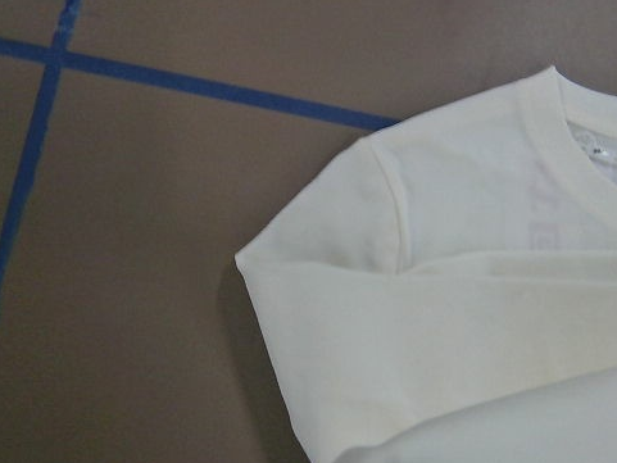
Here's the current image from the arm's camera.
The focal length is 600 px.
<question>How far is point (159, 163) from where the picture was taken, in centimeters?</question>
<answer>33.9</answer>
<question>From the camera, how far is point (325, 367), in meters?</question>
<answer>0.329</answer>
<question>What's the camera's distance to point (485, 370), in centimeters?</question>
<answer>33.7</answer>
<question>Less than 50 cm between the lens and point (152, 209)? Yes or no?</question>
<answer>yes</answer>
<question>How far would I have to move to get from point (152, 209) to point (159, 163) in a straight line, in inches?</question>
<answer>1.1</answer>
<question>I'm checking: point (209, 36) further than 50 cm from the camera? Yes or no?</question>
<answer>no</answer>
